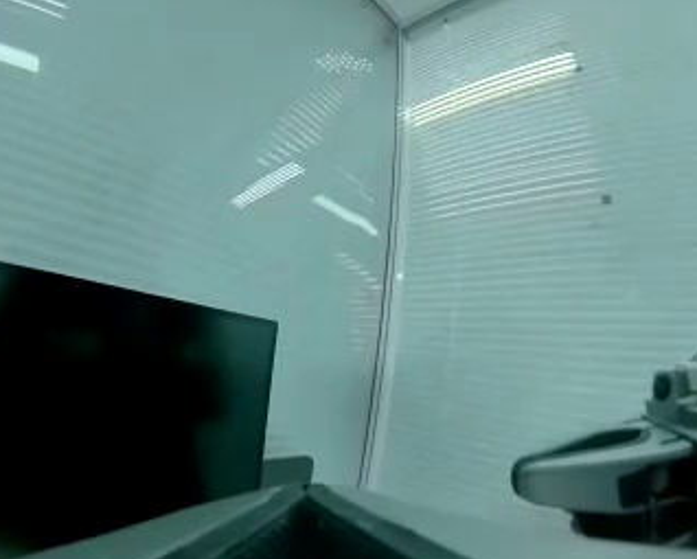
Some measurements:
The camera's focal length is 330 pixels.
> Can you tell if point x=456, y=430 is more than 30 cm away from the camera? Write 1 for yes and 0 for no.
1
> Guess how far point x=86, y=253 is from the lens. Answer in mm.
~395 mm
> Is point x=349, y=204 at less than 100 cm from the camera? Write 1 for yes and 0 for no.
1
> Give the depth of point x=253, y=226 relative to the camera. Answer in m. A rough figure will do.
~0.64 m
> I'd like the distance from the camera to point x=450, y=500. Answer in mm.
~588 mm
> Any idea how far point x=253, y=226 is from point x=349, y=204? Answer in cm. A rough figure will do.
~29 cm
